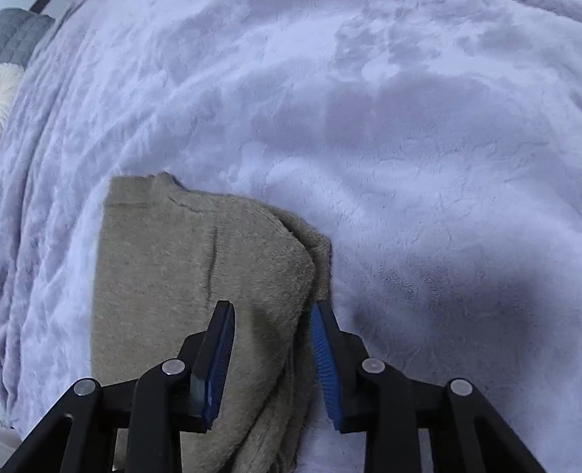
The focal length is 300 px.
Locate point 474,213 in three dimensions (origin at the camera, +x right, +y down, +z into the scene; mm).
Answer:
(87, -11, 123)

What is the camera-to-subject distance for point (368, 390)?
0.243 ft

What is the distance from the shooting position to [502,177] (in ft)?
0.386

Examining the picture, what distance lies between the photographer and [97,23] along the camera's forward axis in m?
0.612

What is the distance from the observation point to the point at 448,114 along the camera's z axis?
0.434 feet

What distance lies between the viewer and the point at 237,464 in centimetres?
14.3

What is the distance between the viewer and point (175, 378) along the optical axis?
71 mm

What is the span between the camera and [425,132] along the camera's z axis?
5.50 inches

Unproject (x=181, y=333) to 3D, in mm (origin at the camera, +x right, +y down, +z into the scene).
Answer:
(-72, 65, 185)

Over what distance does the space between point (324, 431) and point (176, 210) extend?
18.4cm

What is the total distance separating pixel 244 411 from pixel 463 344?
121 millimetres

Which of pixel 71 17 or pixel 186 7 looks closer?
pixel 186 7

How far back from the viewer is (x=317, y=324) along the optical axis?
108 mm

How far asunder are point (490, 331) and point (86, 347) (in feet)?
1.302

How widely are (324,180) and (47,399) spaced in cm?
59.4

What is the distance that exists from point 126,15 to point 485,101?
731mm

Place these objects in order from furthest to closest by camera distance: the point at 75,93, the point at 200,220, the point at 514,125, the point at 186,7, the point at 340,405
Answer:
the point at 75,93 → the point at 186,7 → the point at 200,220 → the point at 514,125 → the point at 340,405

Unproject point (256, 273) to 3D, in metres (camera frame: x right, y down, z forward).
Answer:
(-0.019, 0.021, 0.167)

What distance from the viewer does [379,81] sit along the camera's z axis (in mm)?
152

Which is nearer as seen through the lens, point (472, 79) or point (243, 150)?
point (472, 79)

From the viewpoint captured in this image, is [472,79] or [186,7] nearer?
[472,79]

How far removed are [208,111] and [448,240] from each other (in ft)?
0.648

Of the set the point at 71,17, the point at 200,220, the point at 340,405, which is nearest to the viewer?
the point at 340,405
